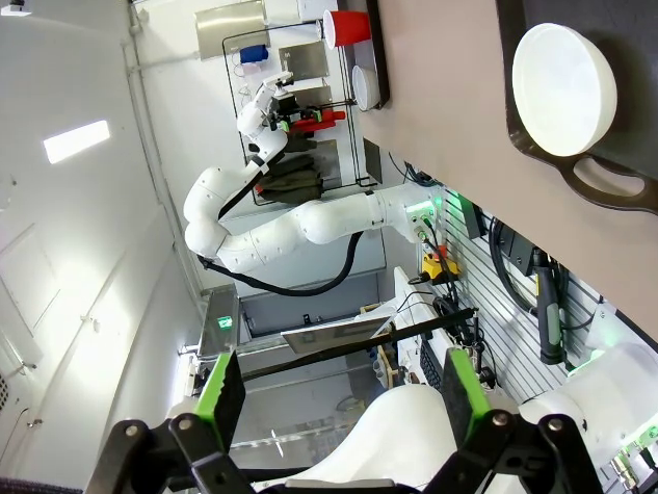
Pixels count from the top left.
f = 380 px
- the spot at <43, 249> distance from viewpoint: 6 feet
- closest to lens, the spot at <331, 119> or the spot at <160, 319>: The spot at <160, 319>
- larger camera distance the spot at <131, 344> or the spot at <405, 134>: The spot at <131, 344>
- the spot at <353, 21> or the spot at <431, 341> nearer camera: The spot at <353, 21>
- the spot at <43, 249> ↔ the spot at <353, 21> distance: 7 feet
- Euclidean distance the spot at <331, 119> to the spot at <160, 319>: 9 feet
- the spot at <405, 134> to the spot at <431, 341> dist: 2 feet
